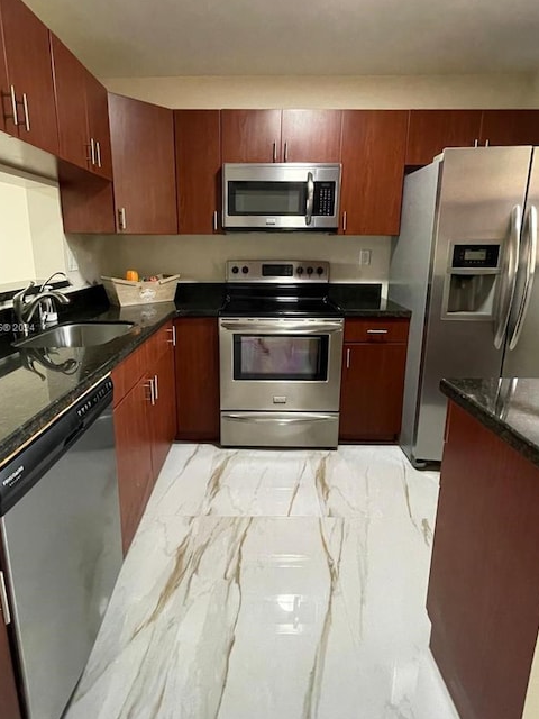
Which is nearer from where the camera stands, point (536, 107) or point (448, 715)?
point (448, 715)

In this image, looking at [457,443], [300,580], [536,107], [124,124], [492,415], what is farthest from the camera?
[536,107]

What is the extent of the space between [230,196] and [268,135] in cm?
47

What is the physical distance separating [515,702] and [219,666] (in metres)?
0.84

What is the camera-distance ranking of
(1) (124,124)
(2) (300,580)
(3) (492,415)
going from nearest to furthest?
(3) (492,415) < (2) (300,580) < (1) (124,124)

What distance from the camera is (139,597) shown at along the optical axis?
1573mm

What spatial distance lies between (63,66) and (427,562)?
8.64 ft

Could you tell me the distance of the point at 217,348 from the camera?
2527 millimetres

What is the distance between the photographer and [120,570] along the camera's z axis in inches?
64.8

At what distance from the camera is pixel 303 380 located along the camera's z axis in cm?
254

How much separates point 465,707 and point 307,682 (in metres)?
0.45

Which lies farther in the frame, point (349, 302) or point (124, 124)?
point (349, 302)

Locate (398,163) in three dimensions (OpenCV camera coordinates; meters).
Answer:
(0.83, -1.29, 2.49)

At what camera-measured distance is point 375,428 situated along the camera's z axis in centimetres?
271

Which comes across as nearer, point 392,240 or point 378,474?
point 378,474

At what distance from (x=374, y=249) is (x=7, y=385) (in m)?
2.57

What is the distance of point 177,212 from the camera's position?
253 cm

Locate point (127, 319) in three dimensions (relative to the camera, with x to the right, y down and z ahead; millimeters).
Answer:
(-807, -235, 2146)

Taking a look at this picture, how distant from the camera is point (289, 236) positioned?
2899mm

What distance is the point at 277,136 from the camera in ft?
7.88

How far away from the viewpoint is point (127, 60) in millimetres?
2265

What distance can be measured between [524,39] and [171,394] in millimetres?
2939

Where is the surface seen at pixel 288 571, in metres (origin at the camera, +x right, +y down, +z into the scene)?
(0.07, 0.88, 1.72)
